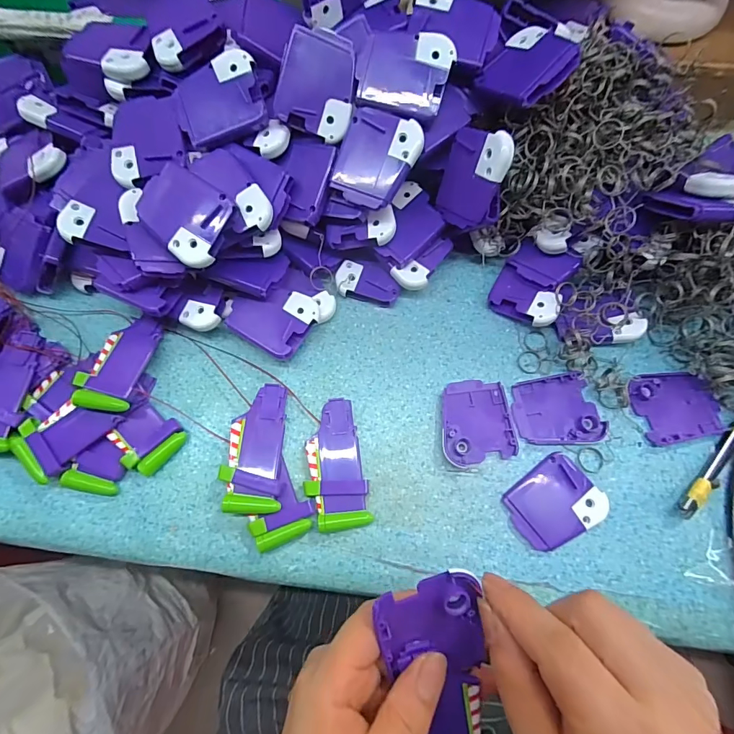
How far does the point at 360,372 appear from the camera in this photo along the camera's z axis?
32.4 centimetres

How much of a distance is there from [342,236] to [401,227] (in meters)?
0.047

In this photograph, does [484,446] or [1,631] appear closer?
[484,446]

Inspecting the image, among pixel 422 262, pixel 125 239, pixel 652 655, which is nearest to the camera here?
pixel 652 655

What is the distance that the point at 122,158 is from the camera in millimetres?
288

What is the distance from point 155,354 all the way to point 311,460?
15.1cm

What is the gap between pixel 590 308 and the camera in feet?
1.011

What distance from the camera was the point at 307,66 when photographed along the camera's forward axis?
0.276m

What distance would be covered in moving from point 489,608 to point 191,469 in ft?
0.715

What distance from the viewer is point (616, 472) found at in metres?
0.297

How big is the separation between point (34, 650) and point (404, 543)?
0.671 meters

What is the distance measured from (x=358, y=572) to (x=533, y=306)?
23.1 cm

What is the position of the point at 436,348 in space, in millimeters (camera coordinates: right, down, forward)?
(55, -15, 328)

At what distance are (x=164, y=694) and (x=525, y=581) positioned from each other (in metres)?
0.627

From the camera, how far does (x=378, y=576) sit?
281 millimetres

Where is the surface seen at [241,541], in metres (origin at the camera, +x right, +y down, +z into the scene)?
(-0.087, 0.121, 0.287)

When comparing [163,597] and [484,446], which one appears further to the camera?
[163,597]

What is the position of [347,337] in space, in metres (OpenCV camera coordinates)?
(-0.015, -0.024, 0.332)

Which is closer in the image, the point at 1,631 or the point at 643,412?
the point at 643,412

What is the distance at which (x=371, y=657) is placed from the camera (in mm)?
193

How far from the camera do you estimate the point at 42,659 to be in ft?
1.912

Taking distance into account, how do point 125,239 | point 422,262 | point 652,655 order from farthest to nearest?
point 422,262 > point 125,239 > point 652,655

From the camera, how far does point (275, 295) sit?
1.043 ft
